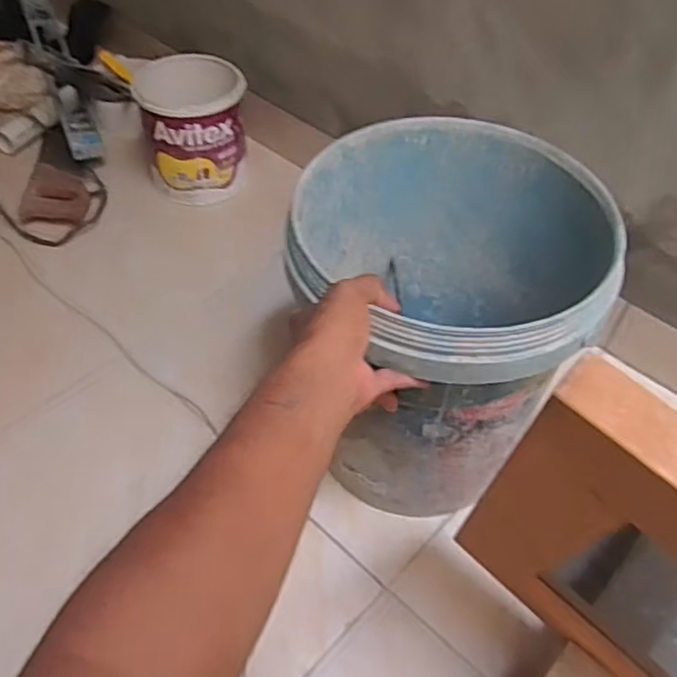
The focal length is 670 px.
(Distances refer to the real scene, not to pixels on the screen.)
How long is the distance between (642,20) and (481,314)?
0.379 metres

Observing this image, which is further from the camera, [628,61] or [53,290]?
[53,290]

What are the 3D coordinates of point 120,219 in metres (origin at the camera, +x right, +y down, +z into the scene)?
(-0.374, -0.204, 1.155)

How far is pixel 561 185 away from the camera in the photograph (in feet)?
2.338

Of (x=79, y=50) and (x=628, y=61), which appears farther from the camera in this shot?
(x=79, y=50)

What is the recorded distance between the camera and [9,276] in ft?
3.524

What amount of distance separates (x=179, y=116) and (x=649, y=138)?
696 mm

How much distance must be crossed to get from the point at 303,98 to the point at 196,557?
1019mm

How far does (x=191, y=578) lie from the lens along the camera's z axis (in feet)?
1.089

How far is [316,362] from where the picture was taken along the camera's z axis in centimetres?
46.1

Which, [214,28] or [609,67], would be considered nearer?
[609,67]

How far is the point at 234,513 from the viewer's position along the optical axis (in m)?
0.363

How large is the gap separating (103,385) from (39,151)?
56.9 cm

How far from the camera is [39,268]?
1072 millimetres

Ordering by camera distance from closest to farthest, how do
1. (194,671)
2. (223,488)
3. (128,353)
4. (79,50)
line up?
(194,671)
(223,488)
(128,353)
(79,50)

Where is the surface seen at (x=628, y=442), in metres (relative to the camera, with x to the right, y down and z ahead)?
(0.139, 0.050, 0.324)

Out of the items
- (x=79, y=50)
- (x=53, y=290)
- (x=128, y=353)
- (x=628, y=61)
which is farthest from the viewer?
(x=79, y=50)

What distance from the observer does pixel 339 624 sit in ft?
2.422

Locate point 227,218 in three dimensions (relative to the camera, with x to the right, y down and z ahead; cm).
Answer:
(-19.1, -20.6, 115.9)

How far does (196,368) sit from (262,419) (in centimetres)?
51.7

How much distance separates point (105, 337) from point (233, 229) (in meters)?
0.293

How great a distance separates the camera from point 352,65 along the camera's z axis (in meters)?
1.069

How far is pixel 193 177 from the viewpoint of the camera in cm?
115.1
